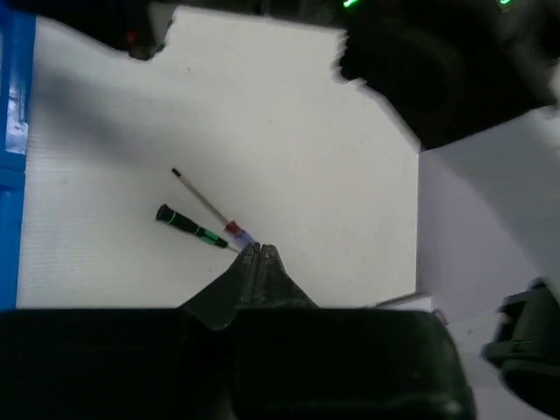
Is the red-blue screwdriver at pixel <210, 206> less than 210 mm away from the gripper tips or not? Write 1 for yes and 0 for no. 0
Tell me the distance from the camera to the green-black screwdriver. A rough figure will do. Estimated at 399 mm.
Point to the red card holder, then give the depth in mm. I can't see the red card holder here.
